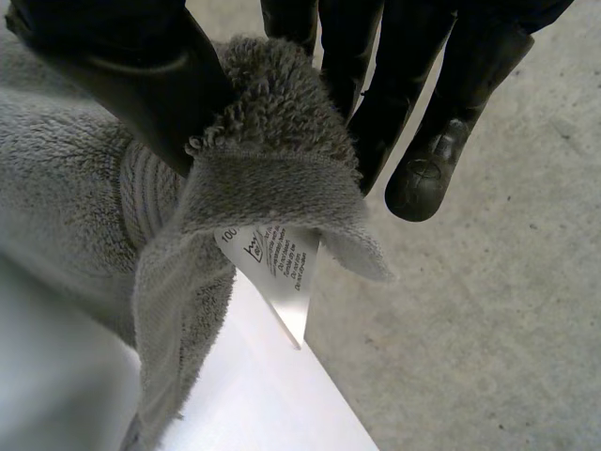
- What is the depth value of pixel (573, 73) in millimeters?
- Pixel (573, 73) is at a depth of 555 millimeters.
- I'd like the distance from the camera to pixel (557, 313). [millimeters]
- The range from the camera to pixel (557, 313) is 577 millimeters.
- If I'm looking through this camera, how far away is pixel (487, 311) in millimeters?
- In camera coordinates, pixel (487, 311) has a depth of 611 millimeters.
